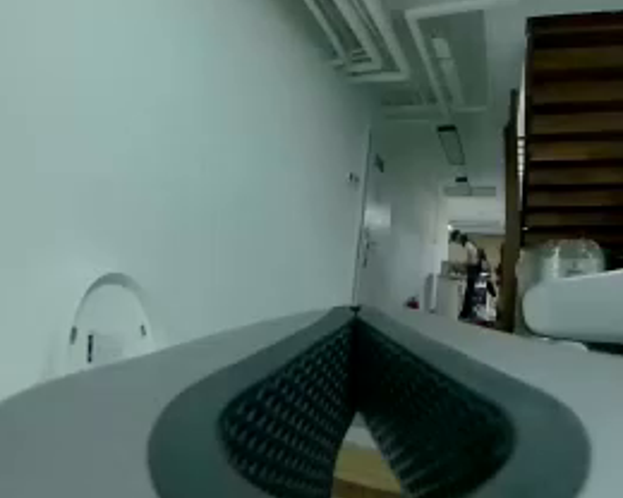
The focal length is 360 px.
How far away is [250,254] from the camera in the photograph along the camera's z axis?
71.94 inches

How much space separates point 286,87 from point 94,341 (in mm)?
1559

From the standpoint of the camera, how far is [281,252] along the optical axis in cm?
207.9

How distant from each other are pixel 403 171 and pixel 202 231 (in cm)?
306.8

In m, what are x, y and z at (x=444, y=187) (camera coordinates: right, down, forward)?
(1.768, -0.755, 4.578)

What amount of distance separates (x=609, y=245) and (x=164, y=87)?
12.237 feet

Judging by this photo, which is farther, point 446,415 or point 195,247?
point 195,247

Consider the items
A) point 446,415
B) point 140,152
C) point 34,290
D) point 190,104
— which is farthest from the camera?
point 190,104

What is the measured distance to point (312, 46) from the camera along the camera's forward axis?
2.10 metres

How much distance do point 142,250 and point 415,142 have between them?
11.443ft

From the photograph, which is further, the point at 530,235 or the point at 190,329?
the point at 530,235

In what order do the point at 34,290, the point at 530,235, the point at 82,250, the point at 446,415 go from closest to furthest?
the point at 446,415
the point at 34,290
the point at 82,250
the point at 530,235

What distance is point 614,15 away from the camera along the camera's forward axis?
59.24 inches

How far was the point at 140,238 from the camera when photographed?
1.25m

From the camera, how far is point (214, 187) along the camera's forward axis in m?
1.54

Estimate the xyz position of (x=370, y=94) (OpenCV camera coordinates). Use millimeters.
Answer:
(540, -1412, 3085)

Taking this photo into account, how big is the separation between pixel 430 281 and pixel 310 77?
12.728 feet

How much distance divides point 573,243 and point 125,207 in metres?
2.64

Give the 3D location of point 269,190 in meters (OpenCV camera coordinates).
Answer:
(-0.224, -0.302, 1.899)

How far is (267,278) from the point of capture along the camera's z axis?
1976 millimetres

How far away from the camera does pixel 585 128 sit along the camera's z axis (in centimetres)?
214.4

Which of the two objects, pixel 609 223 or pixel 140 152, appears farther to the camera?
pixel 609 223

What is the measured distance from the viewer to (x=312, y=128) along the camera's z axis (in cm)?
222.4
